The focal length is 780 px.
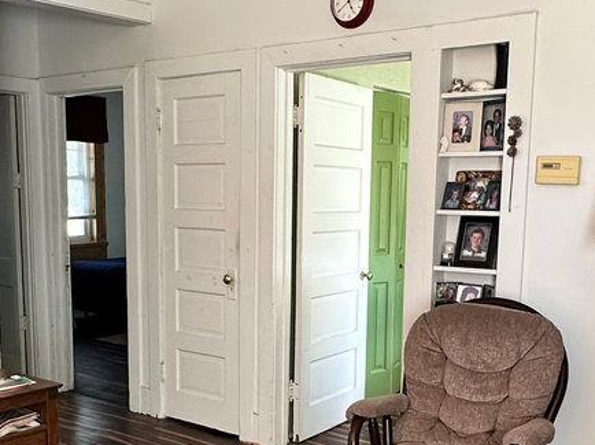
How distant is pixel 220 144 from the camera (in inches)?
177

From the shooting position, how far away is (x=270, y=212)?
4297mm

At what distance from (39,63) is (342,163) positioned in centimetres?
224

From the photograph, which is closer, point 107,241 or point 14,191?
point 14,191

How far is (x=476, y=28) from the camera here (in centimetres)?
358

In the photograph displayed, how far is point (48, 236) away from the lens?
5.32 m

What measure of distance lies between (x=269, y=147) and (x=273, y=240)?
0.50m

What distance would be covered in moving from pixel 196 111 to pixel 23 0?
1060 mm

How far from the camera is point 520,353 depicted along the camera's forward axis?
3.10 meters

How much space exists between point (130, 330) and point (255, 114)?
167 centimetres

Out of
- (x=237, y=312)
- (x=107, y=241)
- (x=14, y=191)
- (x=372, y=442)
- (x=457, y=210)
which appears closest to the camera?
(x=372, y=442)

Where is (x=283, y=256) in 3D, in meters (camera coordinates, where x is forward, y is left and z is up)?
(4.33, 0.08, -0.20)

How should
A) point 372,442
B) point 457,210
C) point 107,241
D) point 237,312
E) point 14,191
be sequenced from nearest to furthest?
point 372,442 < point 457,210 < point 237,312 < point 14,191 < point 107,241

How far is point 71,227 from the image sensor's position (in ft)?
29.6

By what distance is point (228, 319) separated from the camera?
4.50m

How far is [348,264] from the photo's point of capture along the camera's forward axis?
15.8ft

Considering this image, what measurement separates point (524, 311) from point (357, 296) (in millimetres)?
1803

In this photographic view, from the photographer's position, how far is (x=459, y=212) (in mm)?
3653

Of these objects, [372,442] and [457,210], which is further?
[457,210]

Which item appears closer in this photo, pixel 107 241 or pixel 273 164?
pixel 273 164

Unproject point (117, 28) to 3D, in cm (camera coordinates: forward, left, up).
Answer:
(496, 111, 117)

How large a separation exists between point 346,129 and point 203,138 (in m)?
0.84

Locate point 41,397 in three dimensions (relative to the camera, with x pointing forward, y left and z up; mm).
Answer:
(3146, 1058, -727)
